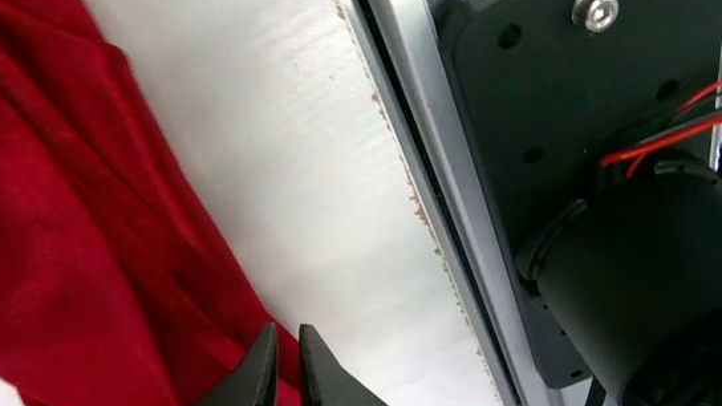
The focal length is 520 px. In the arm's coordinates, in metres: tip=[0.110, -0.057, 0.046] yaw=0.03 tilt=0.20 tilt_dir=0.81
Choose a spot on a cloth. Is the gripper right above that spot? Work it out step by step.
Cloth: at (41, 226)
Where the gripper would land: (270, 243)
Error right in the image ~ -0.063 m
Error up in the image ~ 0.028 m
Image right, in the arm's axes = (cos(yaw), sin(yaw)) = (cos(0.03), sin(0.03)) = (1.000, 0.030)
Image up, in the arm's axes = (-sin(yaw), cos(yaw)) = (-0.030, 1.000)
Move = error right * image right + error up * image up = -0.063 * (1.000, 0.030) + 0.028 * (-0.030, 1.000) = (-0.064, 0.026) m
Goal = tip + move = (0.110, -0.057) + (-0.064, 0.026) = (0.046, -0.031) m
Length of the move = sqrt((-0.064)**2 + 0.026**2) = 0.069 m
Lined up (within 0.02 m)? 0.069 >= 0.02, so no
